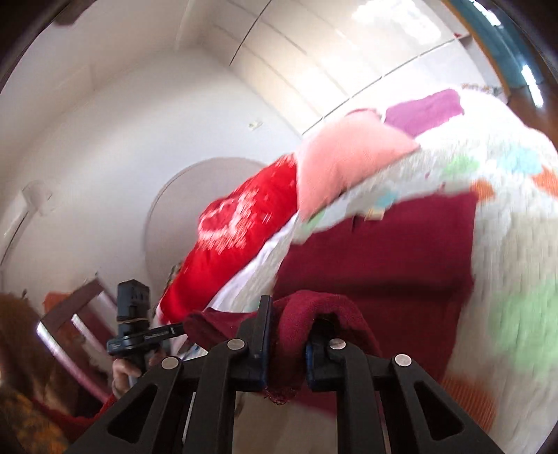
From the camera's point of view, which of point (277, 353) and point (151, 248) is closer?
point (277, 353)

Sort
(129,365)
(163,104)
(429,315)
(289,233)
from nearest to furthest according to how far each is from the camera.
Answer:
(429,315)
(129,365)
(289,233)
(163,104)

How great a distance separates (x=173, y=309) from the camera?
0.739 meters

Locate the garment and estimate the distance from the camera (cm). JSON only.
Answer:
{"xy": [384, 255], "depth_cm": 27.1}

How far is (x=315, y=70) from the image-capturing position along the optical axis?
4.974 ft

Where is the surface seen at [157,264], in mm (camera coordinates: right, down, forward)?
(-932, 133, 1443)

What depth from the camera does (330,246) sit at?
0.399 meters

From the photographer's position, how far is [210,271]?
731 millimetres

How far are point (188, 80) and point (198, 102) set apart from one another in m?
0.351

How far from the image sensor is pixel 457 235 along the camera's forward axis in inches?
6.98

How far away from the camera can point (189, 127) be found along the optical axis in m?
1.613

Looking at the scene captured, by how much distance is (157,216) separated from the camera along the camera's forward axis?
4.784ft

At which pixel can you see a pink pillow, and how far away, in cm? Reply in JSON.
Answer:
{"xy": [345, 157], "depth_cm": 51.6}

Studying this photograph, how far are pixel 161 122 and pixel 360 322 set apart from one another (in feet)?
6.889

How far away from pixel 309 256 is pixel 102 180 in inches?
68.39

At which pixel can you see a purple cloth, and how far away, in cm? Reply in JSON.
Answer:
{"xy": [425, 108], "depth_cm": 49.1}

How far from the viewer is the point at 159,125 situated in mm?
1456

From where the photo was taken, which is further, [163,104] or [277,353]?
[163,104]

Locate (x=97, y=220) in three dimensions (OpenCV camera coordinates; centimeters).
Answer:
(-138.2, -19.8, 118.6)

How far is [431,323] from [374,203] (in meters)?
0.312
